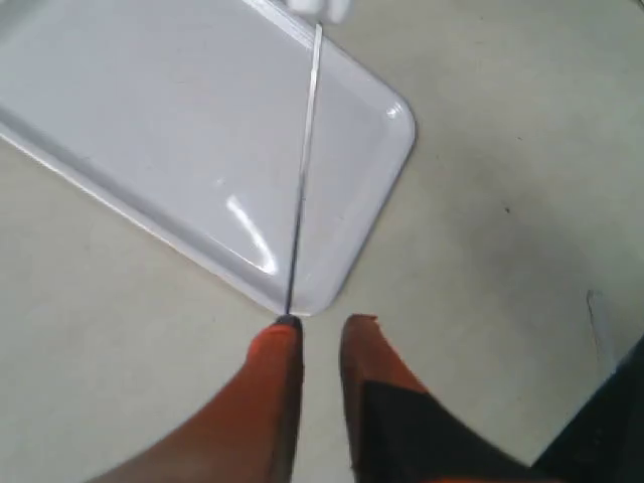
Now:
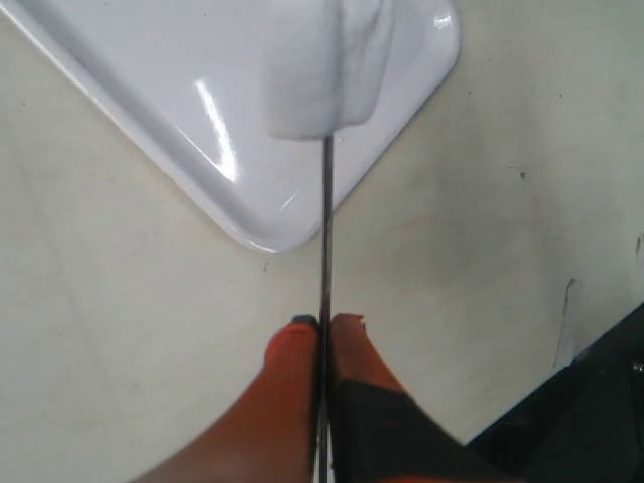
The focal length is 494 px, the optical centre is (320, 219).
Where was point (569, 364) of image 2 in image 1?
[614, 370]
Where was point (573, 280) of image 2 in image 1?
[590, 291]
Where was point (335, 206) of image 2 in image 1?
[349, 268]
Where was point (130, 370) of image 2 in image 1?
hidden
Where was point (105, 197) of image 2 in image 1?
[170, 300]
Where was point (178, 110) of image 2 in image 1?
[210, 225]
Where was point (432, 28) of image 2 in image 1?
[387, 119]
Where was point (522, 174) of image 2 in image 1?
[507, 209]
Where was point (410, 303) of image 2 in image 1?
[437, 338]
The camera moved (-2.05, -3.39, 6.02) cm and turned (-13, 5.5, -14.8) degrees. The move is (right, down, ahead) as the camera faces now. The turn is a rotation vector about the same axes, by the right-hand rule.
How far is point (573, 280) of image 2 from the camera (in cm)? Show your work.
In image 1: (590, 291)
Lens distortion: small
With the camera's turn undone = (590, 291) rotated by (13, -5.5, 14.8) degrees = (516, 235)
Shift in x = 516 - 573 = -57 px
Pixels from centre = 516 - 320 = 196 px
Depth = (focal length * move right - pixels from centre * move ahead) / shift = (494 * (-2.05) - 196 * 6.02) / (-57) = (-1012.7 - 1179.92) / (-57) = -2192.62 / (-57) = 38.5 cm
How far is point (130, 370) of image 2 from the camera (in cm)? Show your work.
In image 1: hidden, so can't triangulate
Depth ≈ 21.5 cm
